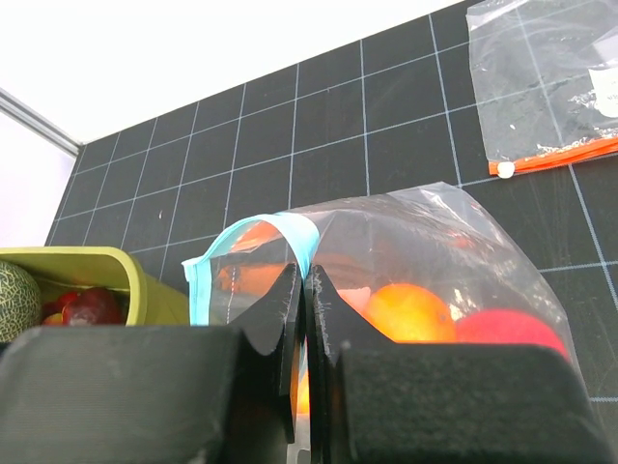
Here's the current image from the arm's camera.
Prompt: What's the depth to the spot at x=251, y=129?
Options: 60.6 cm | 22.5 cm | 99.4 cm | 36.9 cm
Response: 60.6 cm

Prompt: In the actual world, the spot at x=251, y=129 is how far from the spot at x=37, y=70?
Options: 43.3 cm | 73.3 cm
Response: 43.3 cm

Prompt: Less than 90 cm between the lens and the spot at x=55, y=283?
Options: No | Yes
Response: Yes

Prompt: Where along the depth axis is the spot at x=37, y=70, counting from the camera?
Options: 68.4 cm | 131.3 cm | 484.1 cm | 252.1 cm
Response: 68.4 cm

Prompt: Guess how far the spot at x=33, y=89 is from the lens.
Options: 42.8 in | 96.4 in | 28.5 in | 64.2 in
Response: 28.5 in

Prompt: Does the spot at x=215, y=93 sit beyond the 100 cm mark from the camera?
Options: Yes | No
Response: No

